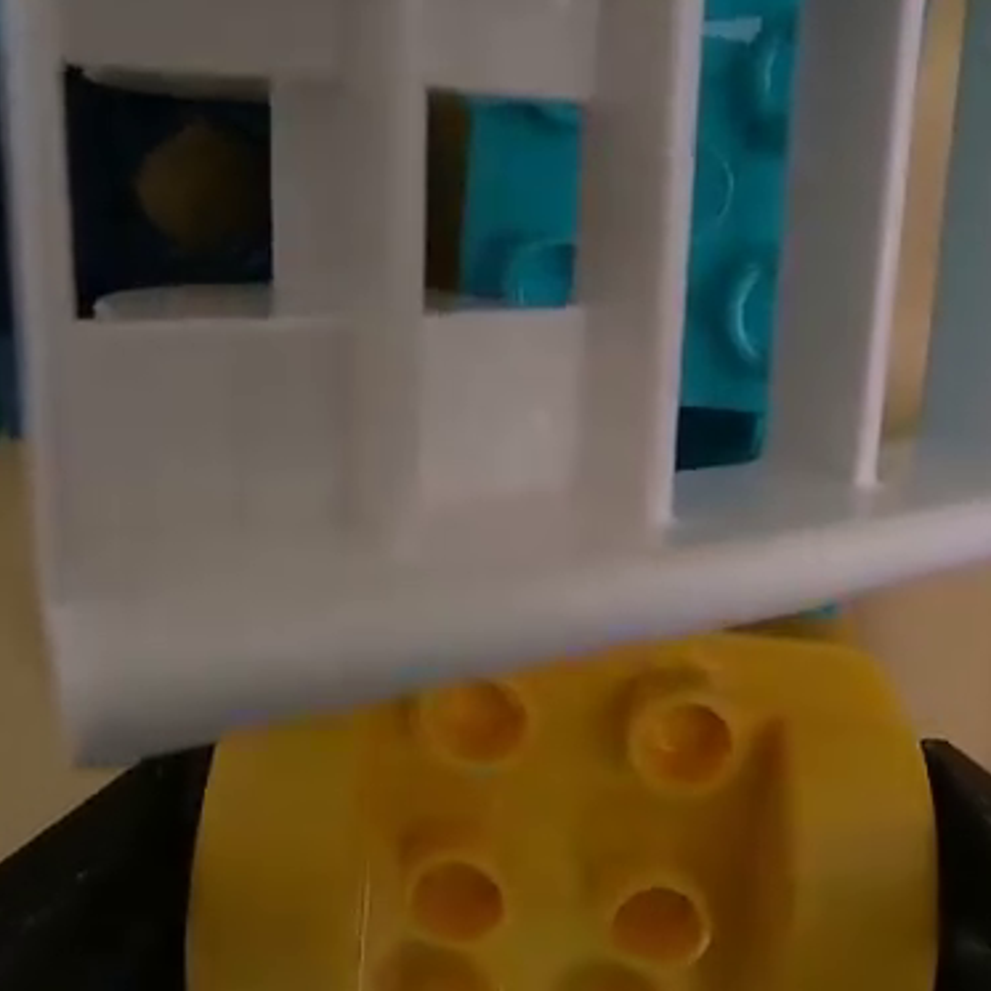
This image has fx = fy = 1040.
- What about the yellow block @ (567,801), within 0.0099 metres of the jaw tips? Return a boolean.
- False
